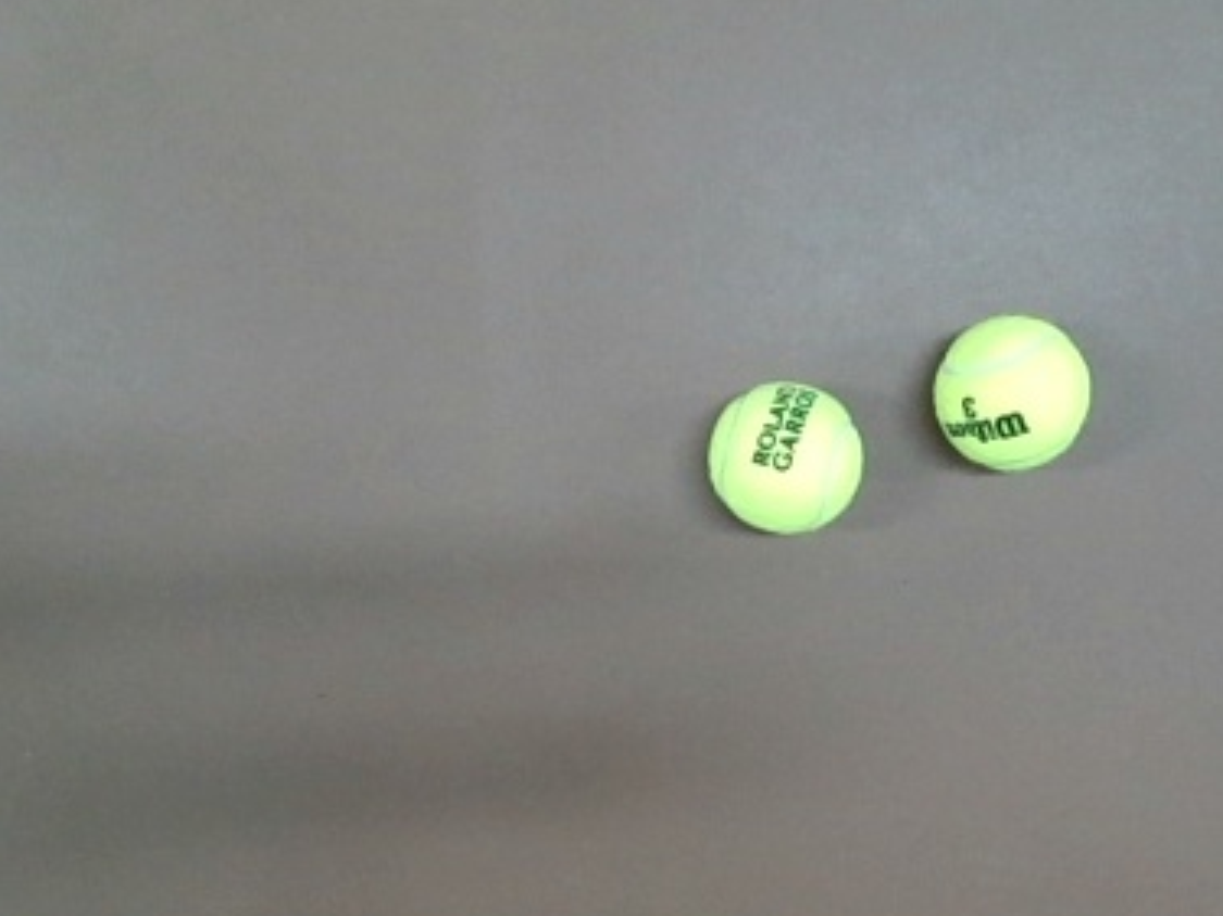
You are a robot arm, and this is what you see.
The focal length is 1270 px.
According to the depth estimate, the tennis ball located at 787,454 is 54.1 centimetres from the camera.
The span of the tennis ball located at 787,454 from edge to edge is 6.6 centimetres.
